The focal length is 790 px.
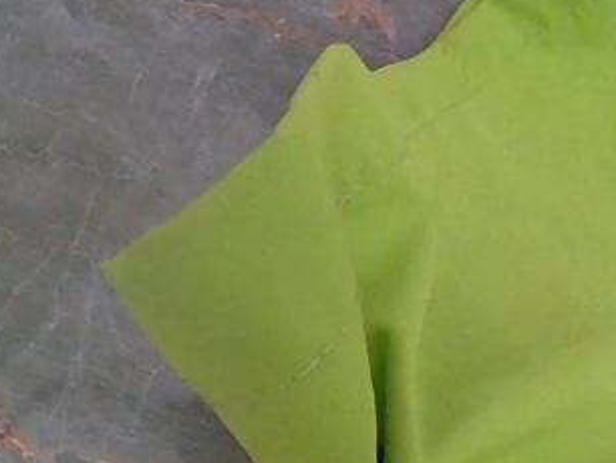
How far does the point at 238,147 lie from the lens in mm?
219

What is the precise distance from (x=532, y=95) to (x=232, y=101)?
0.084 meters

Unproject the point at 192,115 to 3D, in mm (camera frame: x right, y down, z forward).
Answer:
(-31, -31, 219)

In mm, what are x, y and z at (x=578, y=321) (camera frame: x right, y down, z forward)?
(69, 23, 195)

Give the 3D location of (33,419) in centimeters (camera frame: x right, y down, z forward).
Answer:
(-6.7, 4.7, 19.8)

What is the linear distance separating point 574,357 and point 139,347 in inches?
4.28

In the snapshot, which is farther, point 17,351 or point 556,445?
point 17,351

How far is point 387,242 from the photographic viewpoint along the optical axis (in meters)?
0.189

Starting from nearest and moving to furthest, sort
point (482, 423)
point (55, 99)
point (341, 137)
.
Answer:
1. point (482, 423)
2. point (341, 137)
3. point (55, 99)

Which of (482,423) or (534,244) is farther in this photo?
(534,244)

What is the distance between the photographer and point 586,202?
0.698ft

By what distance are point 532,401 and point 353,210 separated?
6.1 cm

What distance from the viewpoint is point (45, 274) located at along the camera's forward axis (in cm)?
20.6

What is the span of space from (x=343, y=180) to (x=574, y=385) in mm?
74

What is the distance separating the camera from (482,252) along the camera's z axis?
20.0 cm

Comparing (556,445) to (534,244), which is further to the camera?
(534,244)

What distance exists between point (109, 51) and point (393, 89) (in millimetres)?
78

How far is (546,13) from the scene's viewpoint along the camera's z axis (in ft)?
0.736

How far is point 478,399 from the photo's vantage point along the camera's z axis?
0.581 ft

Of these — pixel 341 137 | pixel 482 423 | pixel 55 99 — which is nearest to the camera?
pixel 482 423

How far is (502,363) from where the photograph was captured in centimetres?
18.5

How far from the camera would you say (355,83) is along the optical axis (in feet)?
0.666
